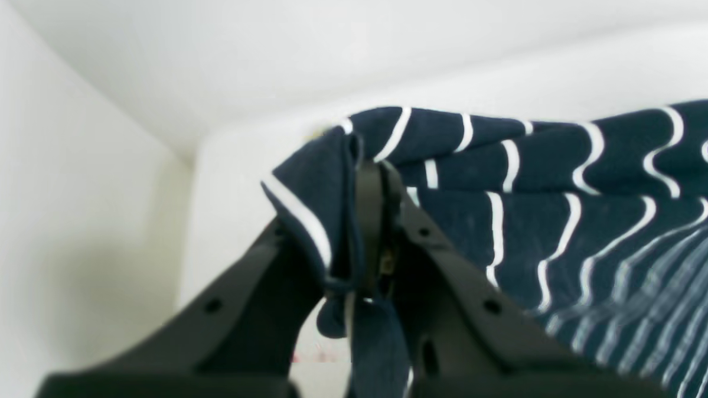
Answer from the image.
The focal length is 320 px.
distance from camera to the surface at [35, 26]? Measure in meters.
0.437 meters
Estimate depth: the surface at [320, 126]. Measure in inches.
21.4 inches
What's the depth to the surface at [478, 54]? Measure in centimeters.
52.3 centimeters
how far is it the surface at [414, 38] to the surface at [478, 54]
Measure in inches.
4.3 inches
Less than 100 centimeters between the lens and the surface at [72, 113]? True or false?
True
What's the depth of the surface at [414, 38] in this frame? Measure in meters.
0.503 meters
